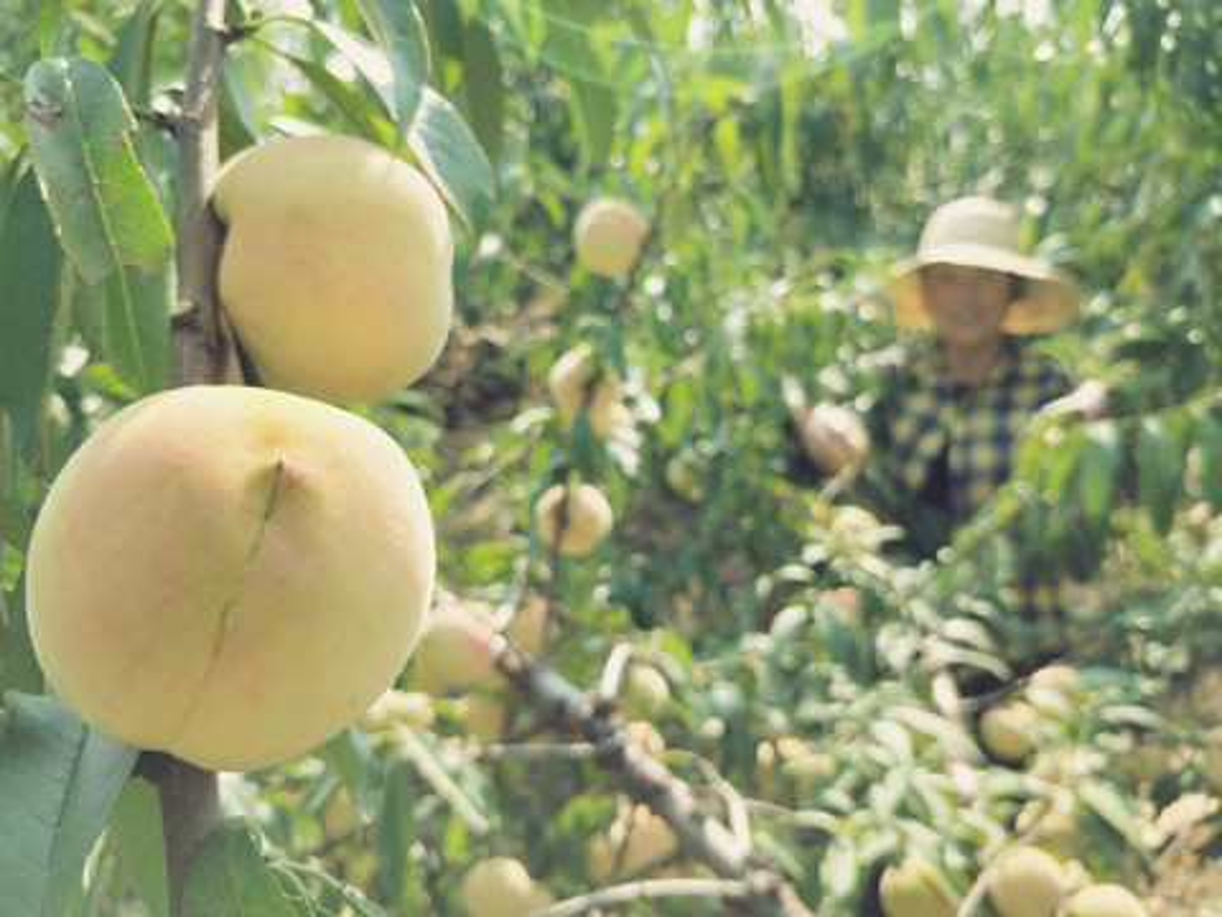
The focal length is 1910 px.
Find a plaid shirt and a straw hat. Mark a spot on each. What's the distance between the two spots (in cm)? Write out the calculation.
Plaid shirt: at (958, 424), depth: about 369.2 cm
Straw hat: at (983, 250), depth: about 356.6 cm
Gap across the image: about 32.2 cm
Depth gap = 369.2 - 356.6 = 12.6 cm
Straight-line distance = sqrt(gap across the image^2 + depth gap^2) = sqrt(32.2^2 + 12.6^2) = 34.6 cm
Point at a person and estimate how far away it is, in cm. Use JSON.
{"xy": [958, 380], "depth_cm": 382.6}
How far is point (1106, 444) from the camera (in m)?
2.305
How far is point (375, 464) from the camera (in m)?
1.377
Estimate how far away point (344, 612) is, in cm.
134.4
